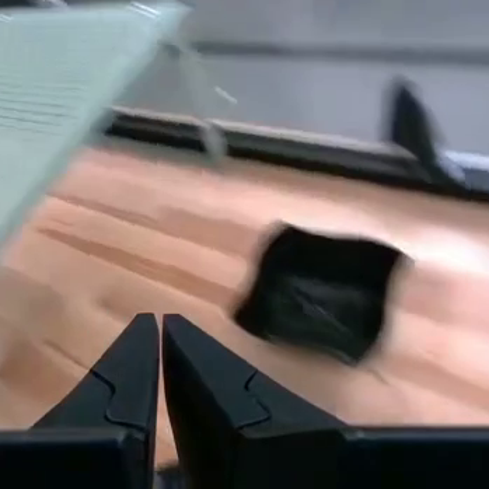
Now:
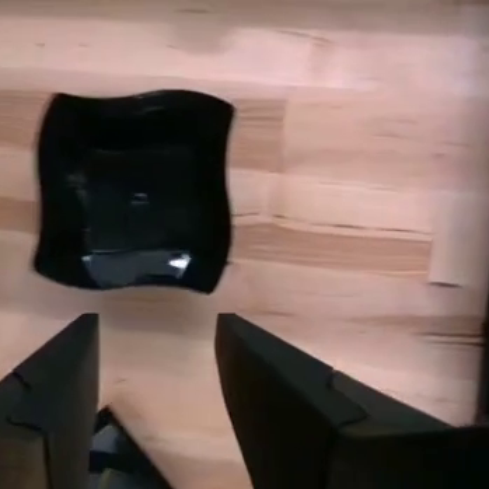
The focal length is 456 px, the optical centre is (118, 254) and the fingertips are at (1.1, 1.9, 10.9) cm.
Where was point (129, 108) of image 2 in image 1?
[329, 249]
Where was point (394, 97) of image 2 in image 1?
out of view
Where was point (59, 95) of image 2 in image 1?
[288, 227]
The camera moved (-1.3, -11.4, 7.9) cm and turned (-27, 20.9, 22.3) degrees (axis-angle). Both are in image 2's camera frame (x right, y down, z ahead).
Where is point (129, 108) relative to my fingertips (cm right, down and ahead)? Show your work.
Match in image 1: (329, 249)
Lens distortion: small
Corrected for the turn = (329, 249) rotated by (27, -20.9, -22.3) degrees = (105, -26)
Disparity in y = -26 - 108 = -134 px
Pixels from centre = -26 - 254 = -280 px
Depth = (focal length * move down - pixels from centre * move ahead) / disparity = (456 * (-11.4) - (-280) * 7.9) / (-134) = (-5198.4 - (-2212)) / (-134) = -2986.4 / (-134) = 22.3 cm
Right of the camera = (x - centre x) * depth / focal length = (129 - 118) * 22.3 / 456 = 0.5 cm
Down from the camera = (y - centre y) * depth / focal length = (108 - 254) * 22.3 / 456 = -7.1 cm
Offset = (right, down, depth) - fingertips = (0.5, -7.1, 22.3) - (1.1, 1.9, 10.9) = (-0.6, -9.0, 11.4) cm
Between the fingers? no
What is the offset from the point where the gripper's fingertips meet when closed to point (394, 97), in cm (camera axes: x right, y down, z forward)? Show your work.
Match in image 1: out of view, so can't triangulate
Estimated depth ≈ 21.8 cm
Right of the camera = (x - centre x) * depth / focal length = (394 - 118) * 21.8 / 456 = 13.2 cm
Down from the camera = (y - centre y) * depth / focal length = (97 - 254) * 21.8 / 456 = -7.5 cm
Offset = (right, down, depth) - fingertips = (13.2, -7.5, 21.8) - (1.1, 1.9, 10.9) = (12.1, -9.4, 10.9) cm
Between the fingers? no
